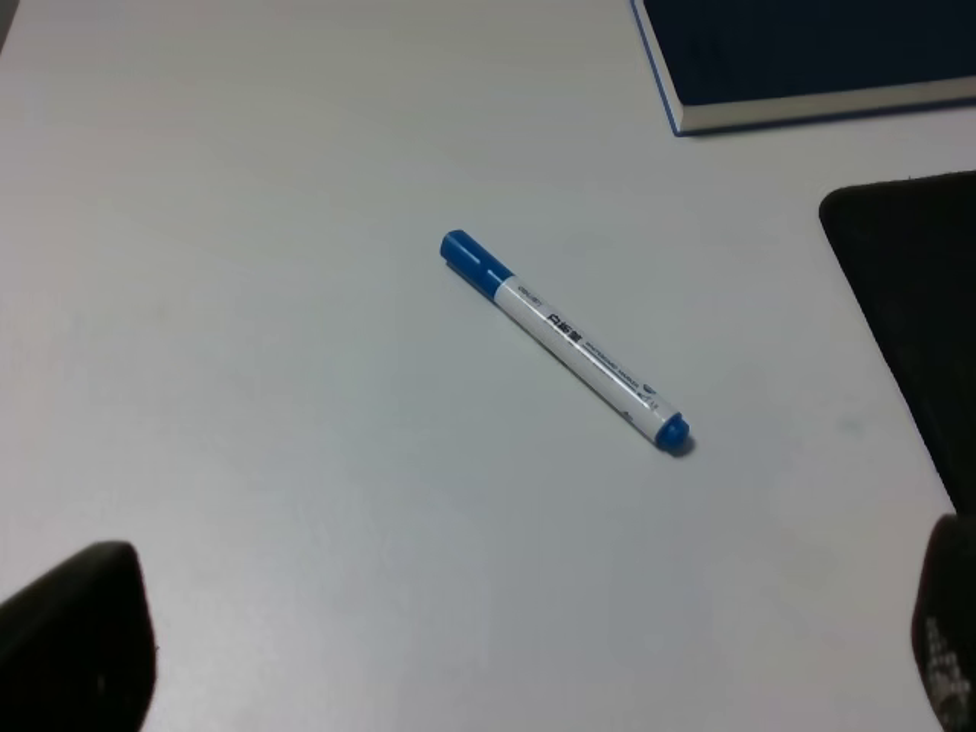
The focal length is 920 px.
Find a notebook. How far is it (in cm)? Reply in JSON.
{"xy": [737, 64], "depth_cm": 47.6}
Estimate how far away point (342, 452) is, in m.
0.370
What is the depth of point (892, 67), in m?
0.479
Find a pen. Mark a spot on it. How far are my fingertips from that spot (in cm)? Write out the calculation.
Where the fingertips would meet: pixel (522, 596), depth ~ 12.4 cm
Pen: pixel (587, 359), depth ~ 37.9 cm
Forward = object depth - fingertip depth = 37.9 - 12.4 = 25.5 cm
Right of the fingertips ~ 3.4 cm
Down from the fingertips ~ -3.5 cm
Total distance = sqrt(forward**2 + right**2 + down**2) = sqrt(25.5**2 + 3.4**2 + (-3.5)**2) = 26.0 cm
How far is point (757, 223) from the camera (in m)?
0.439
